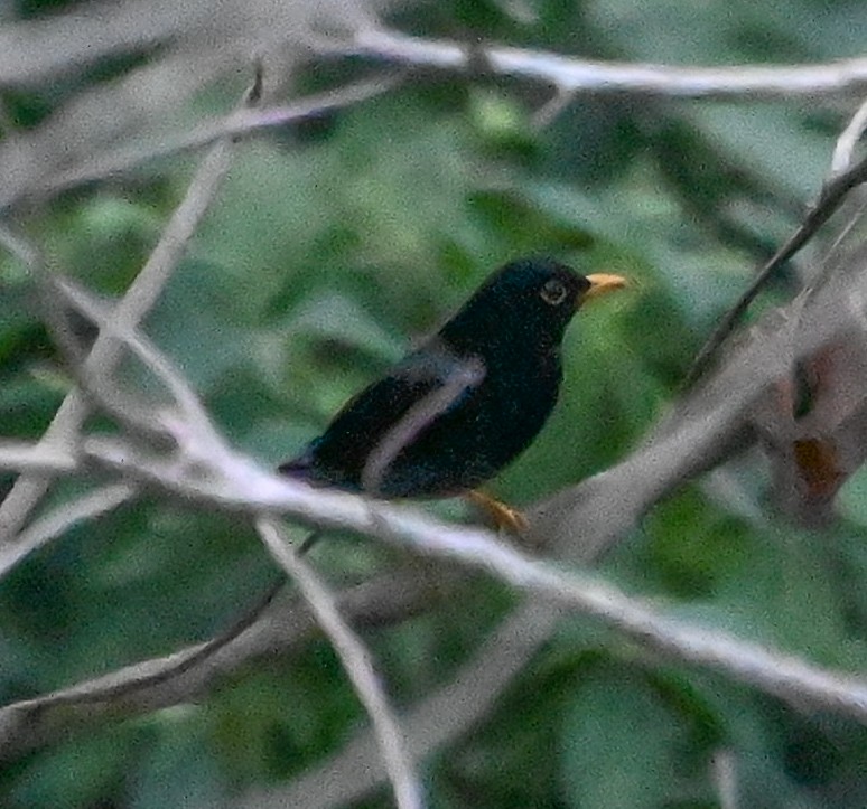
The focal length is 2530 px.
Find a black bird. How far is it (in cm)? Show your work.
Location: (458, 393)
Edge pixels: (347, 490), (616, 275)
Size in pixels = √((616 − 347)² + (490 − 275)²) = 344 px
Physical size ≈ 15.5 cm
Distance from the camera = focal length × physical size ÷ size in pixels = 2530 × 15.5 ÷ 344 = 114.0 cm
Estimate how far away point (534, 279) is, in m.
1.195
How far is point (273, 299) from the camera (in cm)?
113.7
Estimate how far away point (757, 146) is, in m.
1.214
